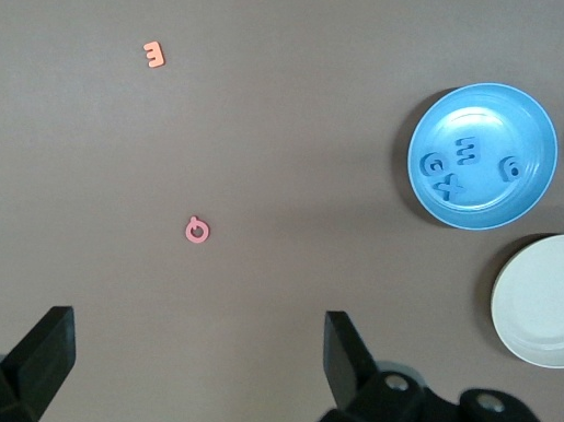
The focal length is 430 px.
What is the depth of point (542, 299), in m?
0.611
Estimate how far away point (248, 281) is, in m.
0.623
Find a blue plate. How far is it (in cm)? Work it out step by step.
Location: (482, 150)
Endpoints: (482, 83), (482, 229)
Size in the image = 229 − 83 = 146 px
Actual size ≈ 19.9 cm
Depth = focal length × actual size / size in the image = 430 × 19.9 / 146 = 58.6 cm
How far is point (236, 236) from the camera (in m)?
0.614
